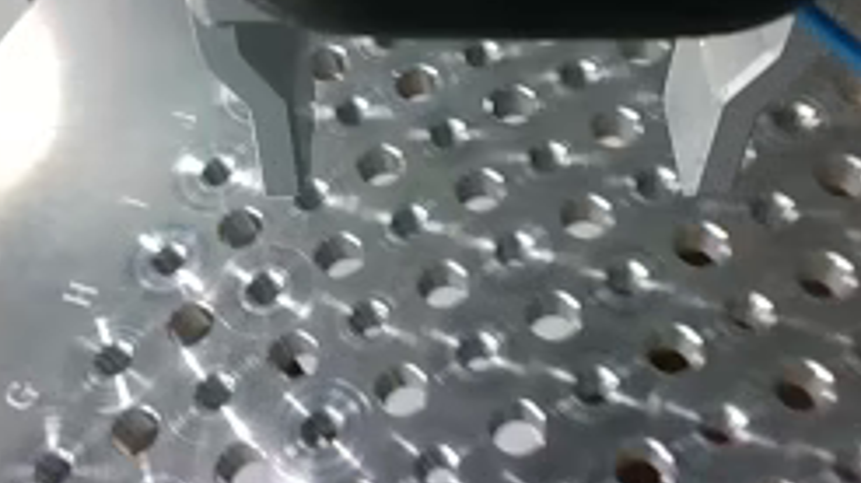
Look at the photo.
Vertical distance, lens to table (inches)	6.7
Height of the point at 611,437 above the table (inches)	0.0
